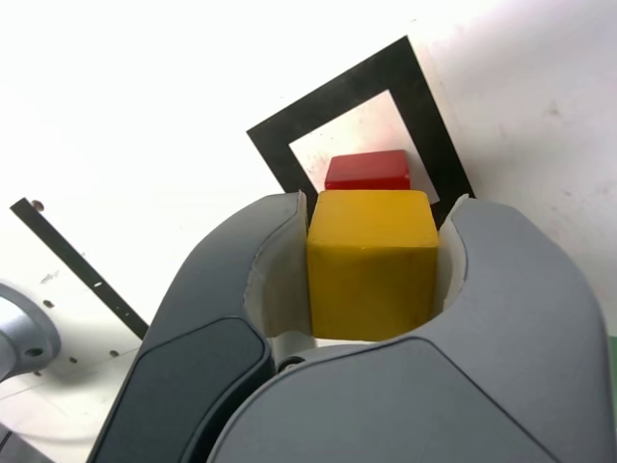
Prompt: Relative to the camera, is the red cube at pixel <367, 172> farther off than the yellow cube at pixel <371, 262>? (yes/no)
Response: yes

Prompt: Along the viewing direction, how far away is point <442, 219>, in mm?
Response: roughly 222 mm

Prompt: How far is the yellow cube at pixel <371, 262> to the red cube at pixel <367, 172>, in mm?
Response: roughly 82 mm

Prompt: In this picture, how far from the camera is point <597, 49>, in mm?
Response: roughly 169 mm

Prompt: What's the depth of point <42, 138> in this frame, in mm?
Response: roughly 238 mm

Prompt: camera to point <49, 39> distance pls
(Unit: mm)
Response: roughly 206 mm

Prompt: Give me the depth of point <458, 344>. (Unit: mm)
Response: roughly 61 mm

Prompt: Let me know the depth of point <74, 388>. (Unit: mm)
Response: roughly 379 mm

